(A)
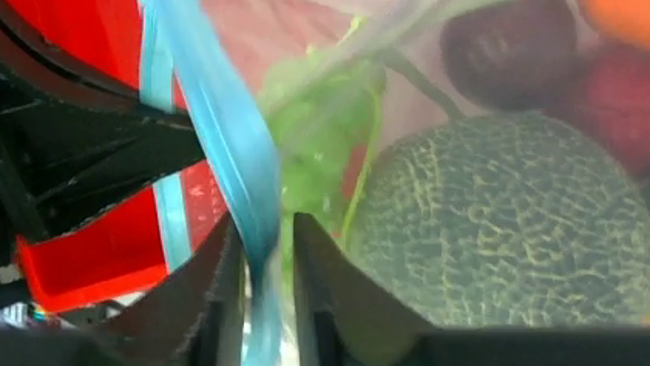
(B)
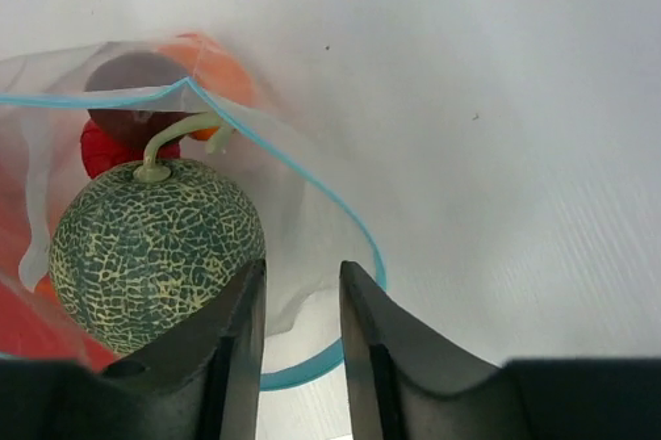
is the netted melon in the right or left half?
Left.

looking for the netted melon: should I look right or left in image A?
Right.

